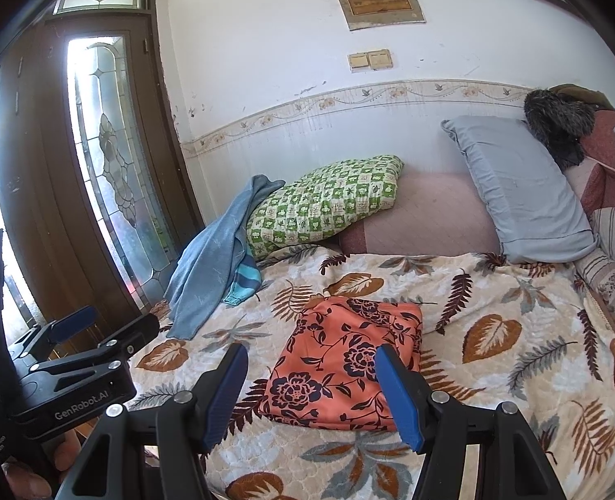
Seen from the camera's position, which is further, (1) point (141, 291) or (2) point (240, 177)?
(2) point (240, 177)

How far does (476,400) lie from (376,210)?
0.574 meters

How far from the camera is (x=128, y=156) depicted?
0.907 m

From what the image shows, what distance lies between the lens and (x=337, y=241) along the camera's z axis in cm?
87.0

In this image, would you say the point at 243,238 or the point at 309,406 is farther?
the point at 243,238

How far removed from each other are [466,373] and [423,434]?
373 mm

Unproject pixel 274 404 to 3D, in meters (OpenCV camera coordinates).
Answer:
(-0.048, 0.220, 0.311)

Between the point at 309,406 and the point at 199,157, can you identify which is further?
the point at 199,157

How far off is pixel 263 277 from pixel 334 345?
1.301ft

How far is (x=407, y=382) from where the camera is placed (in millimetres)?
89

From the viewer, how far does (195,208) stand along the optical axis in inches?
50.86

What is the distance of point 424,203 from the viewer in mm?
708

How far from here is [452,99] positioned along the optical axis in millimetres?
725

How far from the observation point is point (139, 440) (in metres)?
0.056

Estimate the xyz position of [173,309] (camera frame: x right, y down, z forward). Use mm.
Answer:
(-392, 166, 649)

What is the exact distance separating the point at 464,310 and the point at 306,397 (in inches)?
14.98

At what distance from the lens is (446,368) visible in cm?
34.8

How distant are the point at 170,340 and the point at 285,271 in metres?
0.383

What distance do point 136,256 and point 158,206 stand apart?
0.895ft

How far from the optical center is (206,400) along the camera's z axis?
0.076 meters

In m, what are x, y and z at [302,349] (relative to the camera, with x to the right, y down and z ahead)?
(-0.009, 0.164, 0.395)

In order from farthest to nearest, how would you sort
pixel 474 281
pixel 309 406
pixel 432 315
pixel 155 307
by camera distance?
1. pixel 155 307
2. pixel 474 281
3. pixel 432 315
4. pixel 309 406

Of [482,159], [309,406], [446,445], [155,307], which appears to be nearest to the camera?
[446,445]
